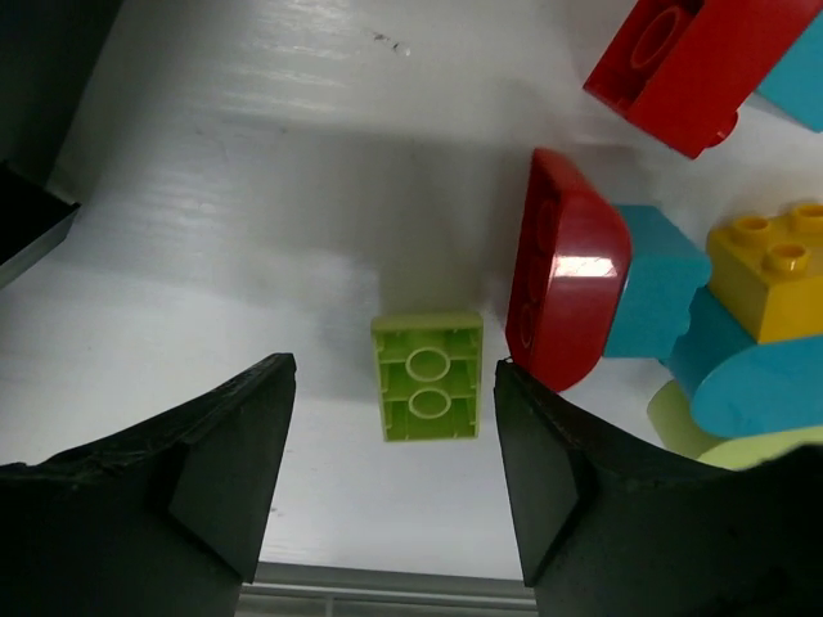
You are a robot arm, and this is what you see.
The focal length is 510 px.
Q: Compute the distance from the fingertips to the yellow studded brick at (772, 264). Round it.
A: 4 in.
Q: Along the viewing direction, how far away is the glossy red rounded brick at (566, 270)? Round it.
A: 5 in.
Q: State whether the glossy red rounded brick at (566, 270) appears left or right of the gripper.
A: Right.
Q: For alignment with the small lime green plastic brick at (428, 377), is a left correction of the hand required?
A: Nope.
